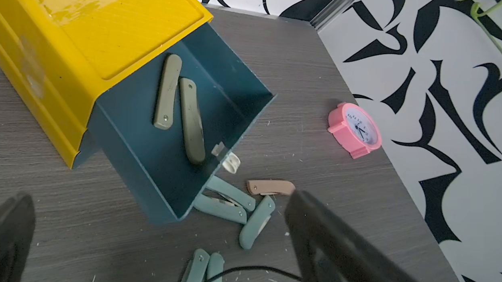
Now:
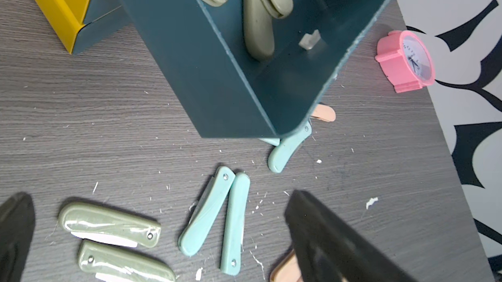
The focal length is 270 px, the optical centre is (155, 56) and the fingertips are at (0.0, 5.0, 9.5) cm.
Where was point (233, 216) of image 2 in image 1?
out of view
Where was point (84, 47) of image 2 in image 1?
[81, 162]
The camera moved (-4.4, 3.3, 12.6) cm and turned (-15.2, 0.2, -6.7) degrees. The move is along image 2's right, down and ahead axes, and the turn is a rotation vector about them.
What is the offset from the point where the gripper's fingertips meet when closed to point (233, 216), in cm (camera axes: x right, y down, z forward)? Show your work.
In image 1: out of view, so can't triangulate
Estimated depth ~ 30.3 cm
Right of the camera ~ 8.7 cm
Down from the camera ~ 16.9 cm
Offset = (right, down, depth) - fingertips = (8.7, 16.9, 30.3) - (0.0, 5.0, 9.5) = (8.7, 11.9, 20.8) cm
Is that point where the fingertips would close? no
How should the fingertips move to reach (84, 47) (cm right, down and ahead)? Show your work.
In image 1: (81, 162)
Lens distortion: small, but non-square pixels can throw off triangulation
Estimated depth ~ 29.2 cm
Right of the camera ~ -7.8 cm
Down from the camera ~ -0.8 cm
Offset = (right, down, depth) - fingertips = (-7.8, -0.8, 29.2) - (0.0, 5.0, 9.5) = (-7.8, -5.8, 19.7) cm
Is that point where the fingertips would close? no
